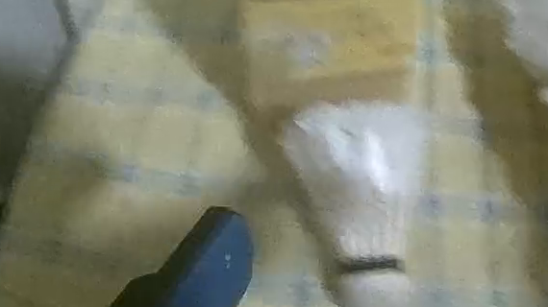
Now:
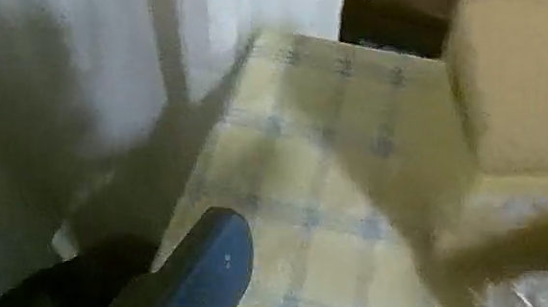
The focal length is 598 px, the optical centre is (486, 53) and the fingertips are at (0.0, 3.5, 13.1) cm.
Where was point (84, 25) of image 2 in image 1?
out of view
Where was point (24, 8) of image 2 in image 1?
out of view
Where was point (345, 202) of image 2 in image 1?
[185, 81]
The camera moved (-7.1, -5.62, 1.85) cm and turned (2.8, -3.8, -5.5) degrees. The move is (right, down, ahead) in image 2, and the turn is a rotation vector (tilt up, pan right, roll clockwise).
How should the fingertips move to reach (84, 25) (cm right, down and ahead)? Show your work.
In image 1: out of view, so can't triangulate
Estimated depth ≈ 26.4 cm
Right of the camera ≈ -21.3 cm
Down from the camera ≈ -1.5 cm
Offset = (right, down, depth) − fingertips = (-21.3, -1.5, 26.4) − (0.0, 3.5, 13.1) = (-21.3, -5.0, 13.3) cm
Between the fingers? no
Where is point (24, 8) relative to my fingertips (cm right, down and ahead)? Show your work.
In image 1: out of view, so can't triangulate
Estimated depth ≈ 23.0 cm
Right of the camera ≈ -22.8 cm
Down from the camera ≈ -2.3 cm
Offset = (right, down, depth) − fingertips = (-22.8, -2.3, 23.0) − (0.0, 3.5, 13.1) = (-22.8, -5.8, 9.9) cm
Between the fingers? no
